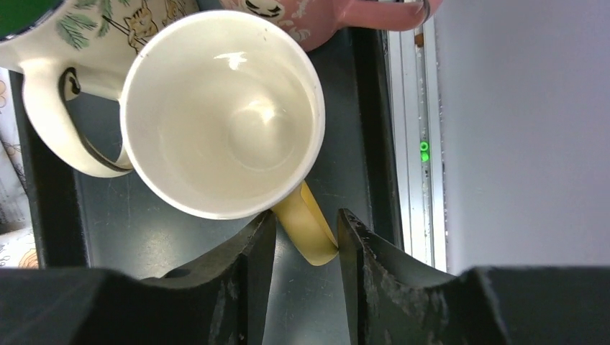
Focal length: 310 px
**To be at the black plastic tray at (106, 226), must the mug at (73, 41) go farther from the camera or closer to it?**
Farther.

**On the screen, to get to the black plastic tray at (106, 226), which vertical direction does the mug at (73, 41) need to take?**
Down.

**State whether the black plastic tray at (106, 226) appears to the left or right of the gripper in the photo.**
Left.

